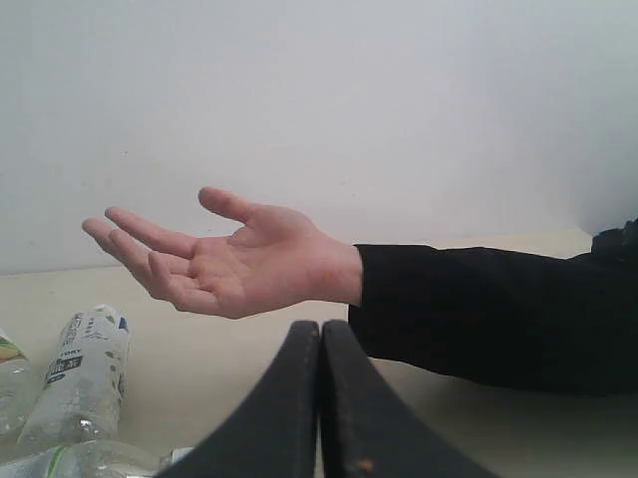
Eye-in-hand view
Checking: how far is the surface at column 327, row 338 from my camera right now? Estimated at 104 mm.
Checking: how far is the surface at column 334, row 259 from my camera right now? Estimated at 331 mm.
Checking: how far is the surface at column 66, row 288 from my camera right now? Estimated at 653 mm.
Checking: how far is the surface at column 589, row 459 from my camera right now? Estimated at 364 mm.
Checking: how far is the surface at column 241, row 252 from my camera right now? Estimated at 346 mm.
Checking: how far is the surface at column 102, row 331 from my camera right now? Estimated at 445 mm.
